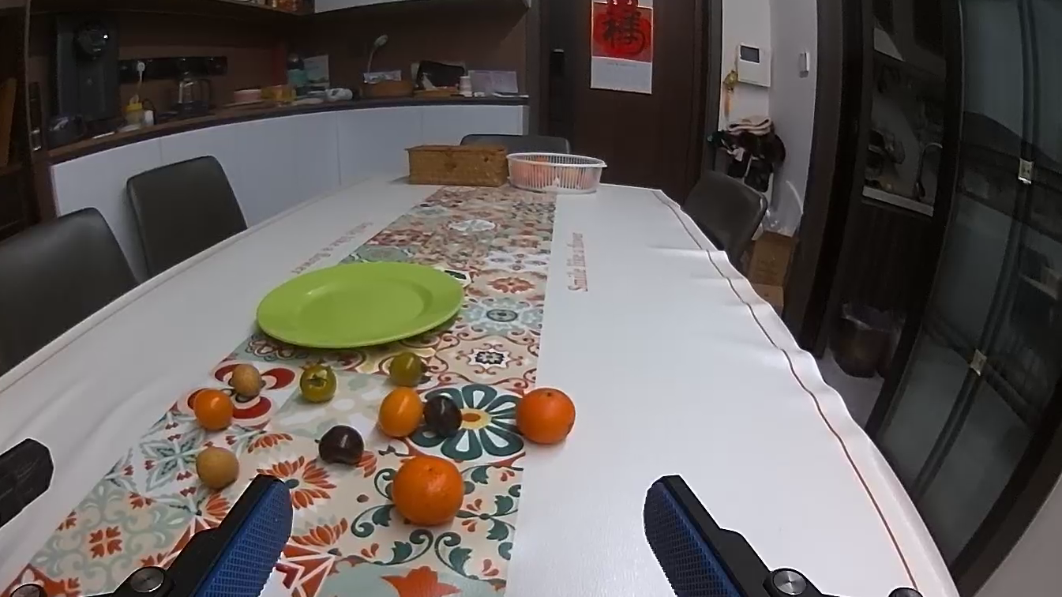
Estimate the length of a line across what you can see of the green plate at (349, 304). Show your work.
Real size ≈ 21.6 cm
Opposite edges: (256, 315), (461, 294)
Size in the image = sqrt((461 - 256)^2 + (315 - 294)^2) = 206 px
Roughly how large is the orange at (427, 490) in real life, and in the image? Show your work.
Real size ≈ 4.0 cm
Opposite edges: (391, 490), (463, 490)
Size in the image = 463 - 391 = 72 px
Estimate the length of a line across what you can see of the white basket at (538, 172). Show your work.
Real size ≈ 23.2 cm
Opposite edges: (508, 170), (600, 175)
Size in the image = sqrt((600 - 508)^2 + (175 - 170)^2) = 92 px
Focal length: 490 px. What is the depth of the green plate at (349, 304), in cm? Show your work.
Distance from the camera = focal length * real size / size in the image = 490 * 21.6 / 206 = 51.4 cm
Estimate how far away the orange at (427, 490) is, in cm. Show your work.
Distance from the camera = focal length * real size / size in the image = 490 * 4.0 / 72 = 27.2 cm
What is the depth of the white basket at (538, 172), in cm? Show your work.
Distance from the camera = focal length * real size / size in the image = 490 * 23.2 / 92 = 123.6 cm
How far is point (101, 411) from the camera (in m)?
0.338
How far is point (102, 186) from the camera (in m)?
0.918
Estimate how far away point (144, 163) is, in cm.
104.6
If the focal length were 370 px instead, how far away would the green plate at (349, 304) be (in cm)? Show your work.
Distance from the camera = focal length * real size / size in the image = 370 * 21.6 / 206 = 38.8 cm
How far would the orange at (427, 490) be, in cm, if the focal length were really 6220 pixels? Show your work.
Distance from the camera = focal length * real size / size in the image = 6220 * 4.0 / 72 = 345.6 cm
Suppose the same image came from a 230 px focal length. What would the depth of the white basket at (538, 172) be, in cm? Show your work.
Distance from the camera = focal length * real size / size in the image = 230 * 23.2 / 92 = 58.0 cm
